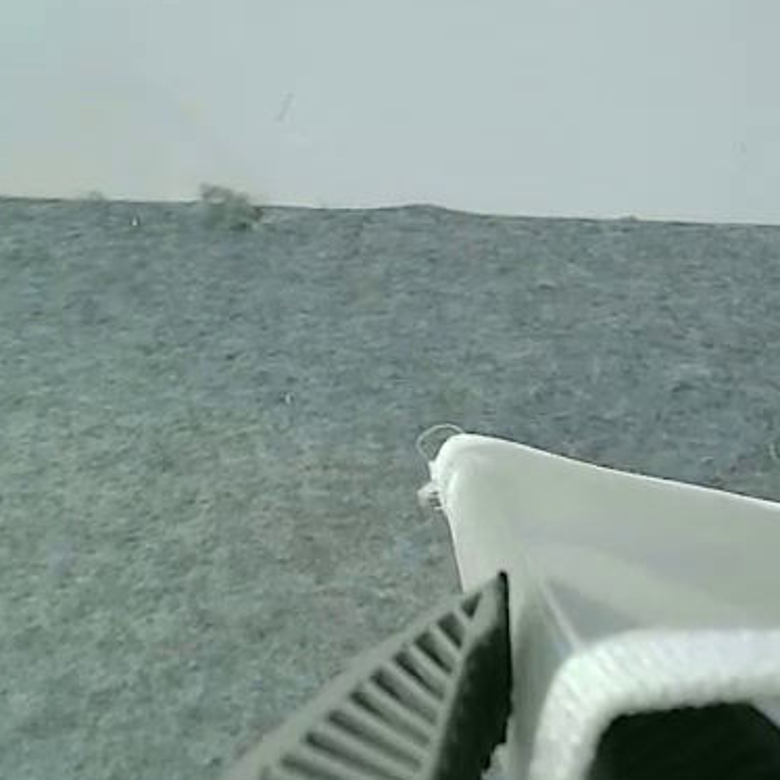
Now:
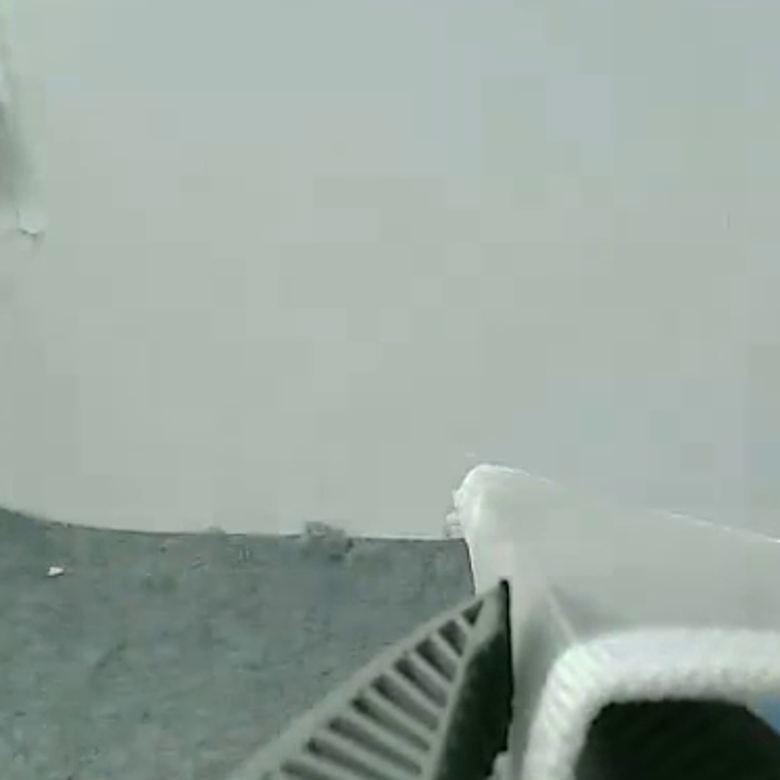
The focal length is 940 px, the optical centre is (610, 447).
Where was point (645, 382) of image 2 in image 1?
[609, 1]
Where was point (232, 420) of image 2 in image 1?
[94, 52]
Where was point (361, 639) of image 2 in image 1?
[273, 316]
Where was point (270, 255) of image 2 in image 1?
out of view
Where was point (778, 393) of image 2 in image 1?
[776, 18]
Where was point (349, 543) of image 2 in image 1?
[257, 211]
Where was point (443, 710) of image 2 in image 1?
on the gripper
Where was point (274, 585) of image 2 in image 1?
[167, 257]
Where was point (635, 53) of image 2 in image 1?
out of view
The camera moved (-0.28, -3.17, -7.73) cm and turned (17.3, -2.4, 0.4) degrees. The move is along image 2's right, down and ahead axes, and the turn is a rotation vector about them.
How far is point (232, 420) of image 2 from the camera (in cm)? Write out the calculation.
In image 1: (94, 52)
Lens distortion: small
Corrected for the turn = (94, 52) rotated by (-17.3, 2.4, -0.4) degrees = (178, 364)
Shift in y = 364 - 420 = -56 px
Pixels from centre = 364 - 447 = -83 px
Depth = (focal length * move down - pixels from centre * move ahead) / shift = (940 * (-3.17) - (-83) * (-7.73)) / (-56) = (-2979.8 - 641.59) / (-56) = -3621.39 / (-56) = 64.7 cm
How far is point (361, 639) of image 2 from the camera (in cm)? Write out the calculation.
In image 1: (273, 316)
Lens distortion: small
Corrected for the turn = (273, 316) rotated by (-17.3, 2.4, -0.4) degrees = (316, 604)
Shift in x = 316 - 361 = -45 px
Pixels from centre = 316 - 610 = -294 px
Depth = (focal length * move right - pixels from centre * move ahead) / shift = (940 * (-0.28) - (-294) * (-7.73)) / (-45) = (-263.2 - 2272.62) / (-45) = -2535.82 / (-45) = 56.4 cm
